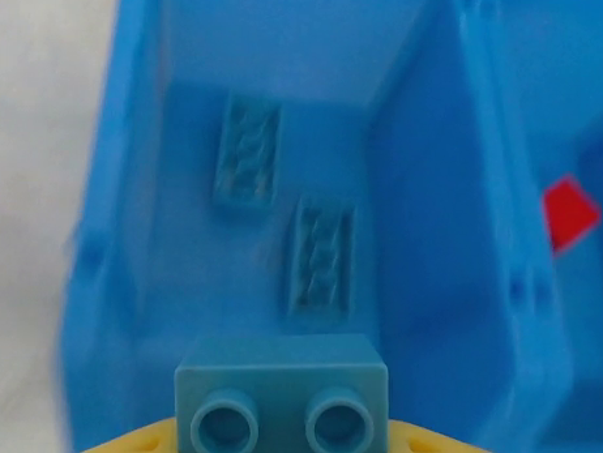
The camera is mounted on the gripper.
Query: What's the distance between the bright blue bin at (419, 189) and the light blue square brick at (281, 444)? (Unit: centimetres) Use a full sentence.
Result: The real-world distance between the bright blue bin at (419, 189) and the light blue square brick at (281, 444) is approximately 18.7 centimeters.
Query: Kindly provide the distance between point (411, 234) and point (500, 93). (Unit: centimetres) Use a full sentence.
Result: The real-world distance between point (411, 234) and point (500, 93) is approximately 7.4 centimeters.
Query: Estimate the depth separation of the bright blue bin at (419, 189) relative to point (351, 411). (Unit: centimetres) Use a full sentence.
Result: Depth-wise, the bright blue bin at (419, 189) exceeds point (351, 411) by 16.9 centimeters.
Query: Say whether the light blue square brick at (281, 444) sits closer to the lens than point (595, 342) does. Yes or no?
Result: Yes.
